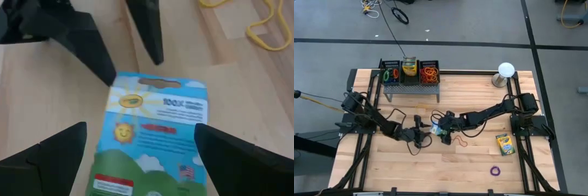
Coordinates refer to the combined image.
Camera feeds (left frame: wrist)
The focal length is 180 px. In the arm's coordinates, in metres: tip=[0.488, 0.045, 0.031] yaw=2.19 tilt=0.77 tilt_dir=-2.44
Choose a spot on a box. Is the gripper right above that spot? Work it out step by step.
Box: pixel (153, 138)
Going straight down, the gripper lands at: (143, 134)
Offset right in the picture ~ 0.006 m
Offset up in the picture ~ -0.003 m
Picture right, in the arm's axes = (cos(yaw), sin(yaw)) = (cos(2.19), sin(2.19)) = (-0.580, 0.814)
Picture up, in the arm's axes = (-sin(yaw), cos(yaw)) = (-0.814, -0.580)
Move = offset right * picture right + offset up * picture up = 0.006 * (-0.580, 0.814) + (-0.003) * (-0.814, -0.580) = (-0.001, 0.007) m
New position = tip + move = (0.488, 0.045) + (-0.001, 0.007) = (0.487, 0.052) m
Length of the move = sqrt((-0.001)**2 + 0.007**2) = 0.007 m
Lined up (within 0.02 m)? 0.007 < 0.02, so yes
